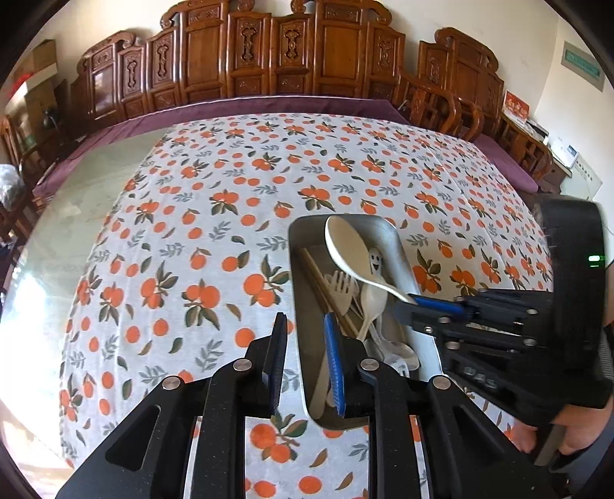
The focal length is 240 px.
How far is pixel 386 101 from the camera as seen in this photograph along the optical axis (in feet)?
3.301

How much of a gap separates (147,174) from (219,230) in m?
0.258

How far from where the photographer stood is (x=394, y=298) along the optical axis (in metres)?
0.264

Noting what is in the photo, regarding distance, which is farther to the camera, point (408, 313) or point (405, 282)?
point (405, 282)

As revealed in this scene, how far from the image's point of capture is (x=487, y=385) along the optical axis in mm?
80

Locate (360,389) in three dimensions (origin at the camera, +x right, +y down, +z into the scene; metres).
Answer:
(0.019, 0.045, 0.073)

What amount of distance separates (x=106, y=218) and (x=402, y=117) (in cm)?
117.3

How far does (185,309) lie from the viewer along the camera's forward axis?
0.784 ft

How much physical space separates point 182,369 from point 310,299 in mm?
159

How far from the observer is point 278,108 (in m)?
0.852

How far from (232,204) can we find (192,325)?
19.0cm

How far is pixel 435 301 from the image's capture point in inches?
6.36

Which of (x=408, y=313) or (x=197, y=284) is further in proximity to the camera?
(x=197, y=284)

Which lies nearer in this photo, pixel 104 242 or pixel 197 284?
pixel 197 284

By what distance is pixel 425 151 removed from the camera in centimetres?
49.7

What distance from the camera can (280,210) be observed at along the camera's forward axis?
1.090 ft

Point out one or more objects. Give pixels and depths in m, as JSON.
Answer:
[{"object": "chopsticks", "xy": [321, 280], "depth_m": 0.266}, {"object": "tray", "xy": [395, 245], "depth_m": 0.252}, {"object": "fork", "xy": [342, 288], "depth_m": 0.259}]

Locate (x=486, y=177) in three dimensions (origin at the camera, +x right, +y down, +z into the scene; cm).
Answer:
(49.3, -23.0, 48.0)
